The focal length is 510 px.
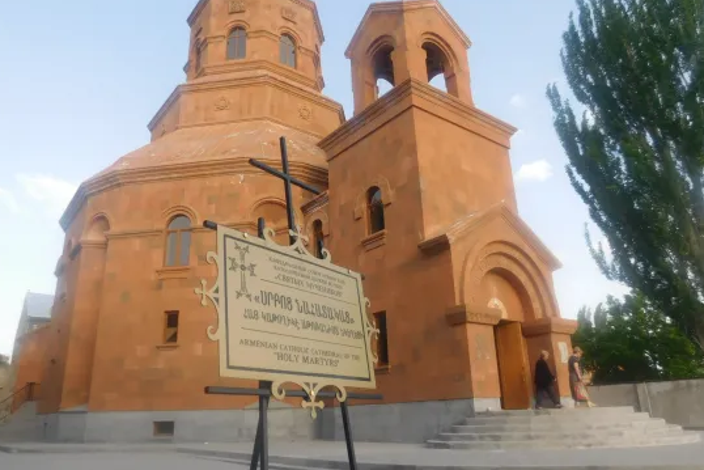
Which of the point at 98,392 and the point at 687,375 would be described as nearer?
the point at 98,392

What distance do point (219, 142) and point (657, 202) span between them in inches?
532

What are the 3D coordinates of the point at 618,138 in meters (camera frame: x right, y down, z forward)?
(7.60, -2.77, 14.90)

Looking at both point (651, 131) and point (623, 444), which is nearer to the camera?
point (623, 444)

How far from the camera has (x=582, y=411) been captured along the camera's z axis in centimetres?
915

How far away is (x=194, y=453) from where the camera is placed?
1100 cm

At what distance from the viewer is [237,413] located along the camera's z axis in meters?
14.0

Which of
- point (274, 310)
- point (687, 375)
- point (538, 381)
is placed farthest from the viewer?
point (687, 375)

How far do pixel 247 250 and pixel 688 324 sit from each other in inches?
534

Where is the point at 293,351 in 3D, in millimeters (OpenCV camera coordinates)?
(-469, 934, 4119)

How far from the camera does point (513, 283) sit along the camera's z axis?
12.8 meters

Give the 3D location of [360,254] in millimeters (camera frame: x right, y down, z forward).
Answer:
(217, 509, 13386)

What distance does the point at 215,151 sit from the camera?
17.1m

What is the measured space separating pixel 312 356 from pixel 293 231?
3.69ft

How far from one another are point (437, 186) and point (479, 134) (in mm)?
2763

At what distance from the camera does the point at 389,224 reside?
12707mm

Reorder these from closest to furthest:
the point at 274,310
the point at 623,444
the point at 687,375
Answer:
the point at 274,310 → the point at 623,444 → the point at 687,375

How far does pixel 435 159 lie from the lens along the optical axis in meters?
12.8

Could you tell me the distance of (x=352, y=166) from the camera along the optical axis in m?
14.3

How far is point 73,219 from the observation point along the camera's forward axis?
1893 cm

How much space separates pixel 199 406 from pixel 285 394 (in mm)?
11427

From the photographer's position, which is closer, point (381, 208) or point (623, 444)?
point (623, 444)

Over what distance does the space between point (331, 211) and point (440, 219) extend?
12.2ft
